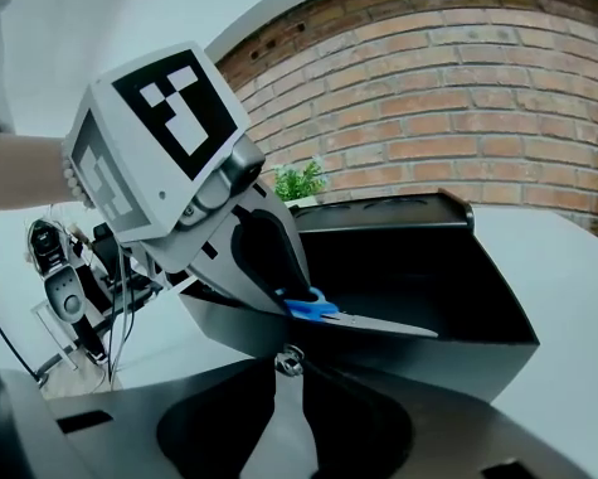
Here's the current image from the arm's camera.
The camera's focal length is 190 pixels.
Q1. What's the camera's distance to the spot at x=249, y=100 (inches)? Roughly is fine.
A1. 25 in.

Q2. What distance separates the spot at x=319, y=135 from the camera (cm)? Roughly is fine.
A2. 57 cm.

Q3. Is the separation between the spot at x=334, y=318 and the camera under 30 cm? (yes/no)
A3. Yes.

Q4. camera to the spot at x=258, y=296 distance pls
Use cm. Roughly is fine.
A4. 13 cm.

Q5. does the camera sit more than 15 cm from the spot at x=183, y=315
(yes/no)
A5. Yes.

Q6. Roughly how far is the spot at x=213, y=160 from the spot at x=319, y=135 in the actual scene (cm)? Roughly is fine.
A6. 58 cm.

